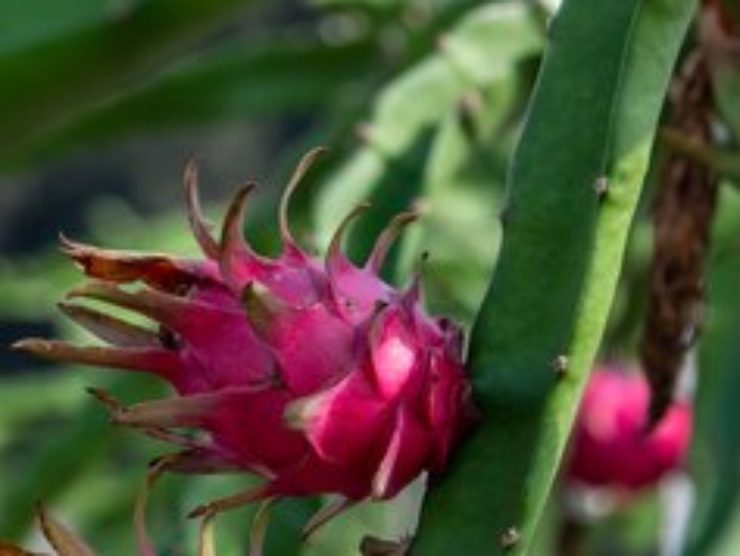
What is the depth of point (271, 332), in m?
1.649
